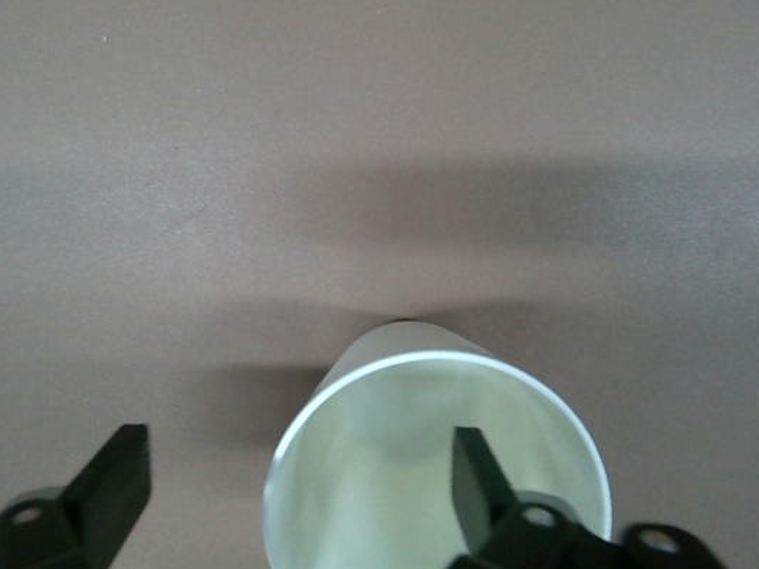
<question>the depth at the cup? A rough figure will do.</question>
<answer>7 in</answer>
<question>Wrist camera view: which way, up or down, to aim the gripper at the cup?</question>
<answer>down</answer>
